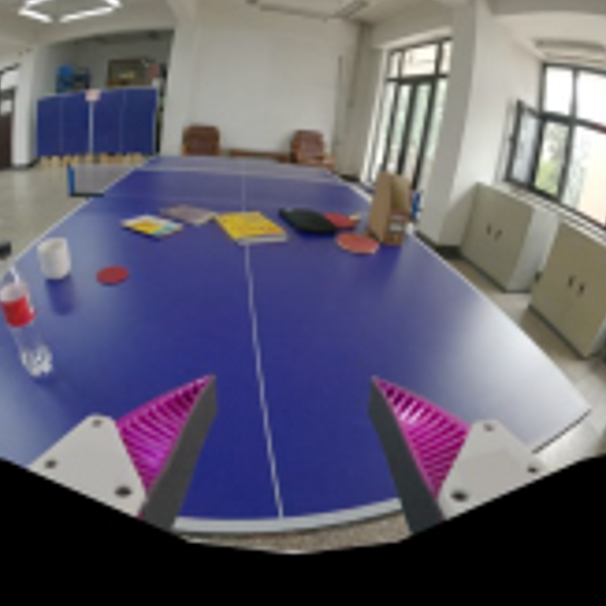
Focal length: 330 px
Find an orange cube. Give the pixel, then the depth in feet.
can't see any orange cube

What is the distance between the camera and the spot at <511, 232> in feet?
~8.9 feet

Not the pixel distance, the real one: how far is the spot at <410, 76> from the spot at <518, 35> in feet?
~7.8 feet

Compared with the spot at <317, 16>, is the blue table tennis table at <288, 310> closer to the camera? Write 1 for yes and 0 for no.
1

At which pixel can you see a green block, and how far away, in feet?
no green block in view

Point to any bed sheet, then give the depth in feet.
bed sheet not visible

